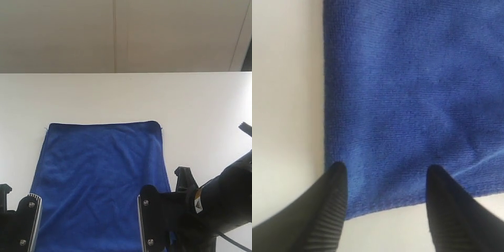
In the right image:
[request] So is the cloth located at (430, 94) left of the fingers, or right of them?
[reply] right
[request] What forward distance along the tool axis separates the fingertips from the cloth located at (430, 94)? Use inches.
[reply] about 1.6 in
